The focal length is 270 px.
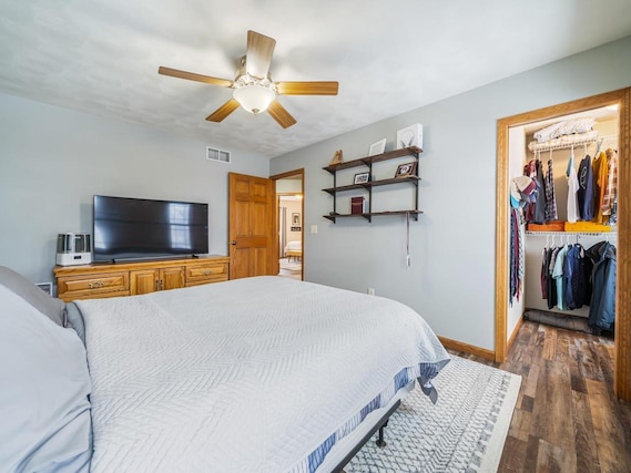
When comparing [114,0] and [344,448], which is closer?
[344,448]

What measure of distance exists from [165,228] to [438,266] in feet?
10.5

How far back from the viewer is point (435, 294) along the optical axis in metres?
2.81

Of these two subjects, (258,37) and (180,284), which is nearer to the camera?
(258,37)

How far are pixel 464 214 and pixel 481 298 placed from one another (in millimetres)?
797

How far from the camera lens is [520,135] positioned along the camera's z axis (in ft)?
11.2

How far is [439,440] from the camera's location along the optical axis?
4.99 ft

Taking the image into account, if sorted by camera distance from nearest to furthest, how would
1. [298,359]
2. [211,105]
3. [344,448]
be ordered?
1. [298,359]
2. [344,448]
3. [211,105]

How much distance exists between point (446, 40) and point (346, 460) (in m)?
2.53

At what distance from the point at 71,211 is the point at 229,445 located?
11.0 feet

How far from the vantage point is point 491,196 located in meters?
2.45

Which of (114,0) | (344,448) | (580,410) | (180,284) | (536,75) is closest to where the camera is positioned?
(344,448)

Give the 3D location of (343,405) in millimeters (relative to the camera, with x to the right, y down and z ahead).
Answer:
(102, 634, 1010)

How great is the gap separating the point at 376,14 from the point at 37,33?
7.26 ft

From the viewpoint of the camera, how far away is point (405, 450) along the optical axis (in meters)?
1.45

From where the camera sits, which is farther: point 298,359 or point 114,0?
point 114,0

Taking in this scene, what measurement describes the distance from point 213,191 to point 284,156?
50.3 inches

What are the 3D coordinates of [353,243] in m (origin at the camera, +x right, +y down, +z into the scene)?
(0.48, 0.09, 3.53)

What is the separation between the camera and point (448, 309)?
273cm

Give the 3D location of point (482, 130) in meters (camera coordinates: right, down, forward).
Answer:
(1.52, -0.97, 2.50)

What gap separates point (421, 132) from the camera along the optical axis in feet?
9.29

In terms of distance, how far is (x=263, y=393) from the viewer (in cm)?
81

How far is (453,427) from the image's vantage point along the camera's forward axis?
1622 millimetres
